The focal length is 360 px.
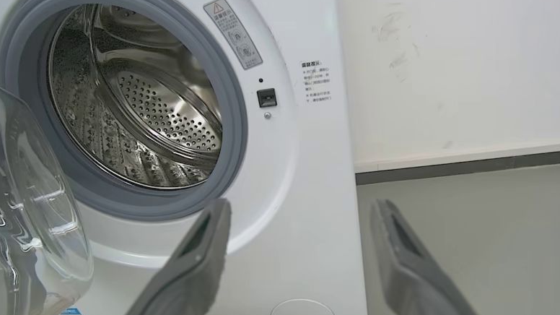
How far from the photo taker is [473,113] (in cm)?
101.9

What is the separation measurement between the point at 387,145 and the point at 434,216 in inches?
10.21

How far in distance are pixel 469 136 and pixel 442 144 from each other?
0.078m

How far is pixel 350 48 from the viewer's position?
3.243ft

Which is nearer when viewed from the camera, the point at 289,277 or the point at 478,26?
the point at 289,277

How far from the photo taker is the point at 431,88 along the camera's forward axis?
1.006m

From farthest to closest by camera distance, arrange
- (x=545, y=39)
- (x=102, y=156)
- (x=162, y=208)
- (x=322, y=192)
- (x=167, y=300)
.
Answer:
1. (x=545, y=39)
2. (x=102, y=156)
3. (x=162, y=208)
4. (x=322, y=192)
5. (x=167, y=300)

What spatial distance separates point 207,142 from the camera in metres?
0.932

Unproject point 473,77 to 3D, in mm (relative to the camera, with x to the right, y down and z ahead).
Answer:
(529, -218, 981)

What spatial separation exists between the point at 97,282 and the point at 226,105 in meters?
0.410

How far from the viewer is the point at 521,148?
103.7 cm

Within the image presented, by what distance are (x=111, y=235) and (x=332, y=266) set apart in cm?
36.8

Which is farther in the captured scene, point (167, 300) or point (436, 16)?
point (436, 16)

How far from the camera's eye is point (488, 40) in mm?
939

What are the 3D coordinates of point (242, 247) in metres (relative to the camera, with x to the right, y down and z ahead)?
(-0.060, 0.141, 0.552)

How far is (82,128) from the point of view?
78.4 centimetres

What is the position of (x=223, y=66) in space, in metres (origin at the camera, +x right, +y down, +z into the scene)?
(-0.070, -0.110, 0.452)

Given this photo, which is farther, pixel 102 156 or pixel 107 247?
pixel 102 156

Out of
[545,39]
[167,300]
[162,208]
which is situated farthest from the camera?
[545,39]

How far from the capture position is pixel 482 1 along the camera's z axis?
2.965 ft

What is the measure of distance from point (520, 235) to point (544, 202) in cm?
16.3

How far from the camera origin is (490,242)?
0.821 meters

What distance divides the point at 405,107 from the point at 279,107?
26.87 inches
